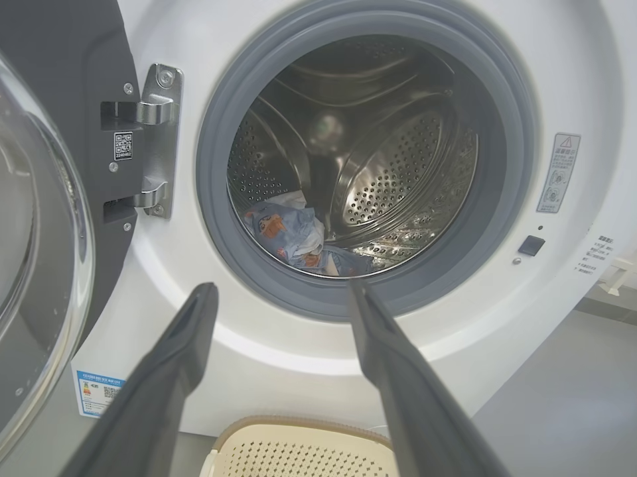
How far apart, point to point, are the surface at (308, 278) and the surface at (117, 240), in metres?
0.233
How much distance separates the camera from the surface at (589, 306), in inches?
50.3
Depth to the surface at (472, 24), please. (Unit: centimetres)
24.6
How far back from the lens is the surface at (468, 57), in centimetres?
26.3
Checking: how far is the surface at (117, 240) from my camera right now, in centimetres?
25.3
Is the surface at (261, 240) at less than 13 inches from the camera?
no
